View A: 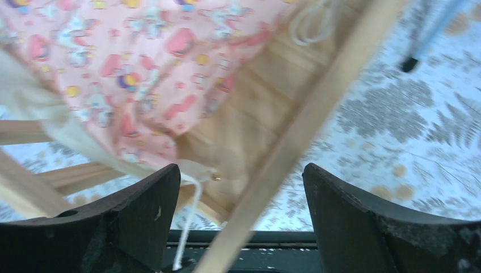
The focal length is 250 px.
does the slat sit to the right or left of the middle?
Left.

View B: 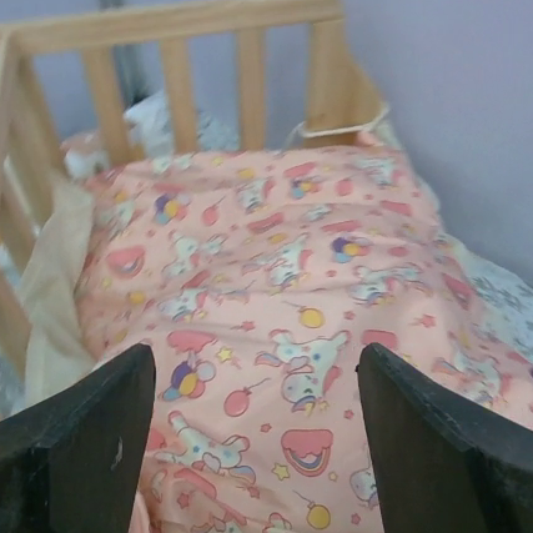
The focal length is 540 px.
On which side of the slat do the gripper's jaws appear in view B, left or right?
Right.

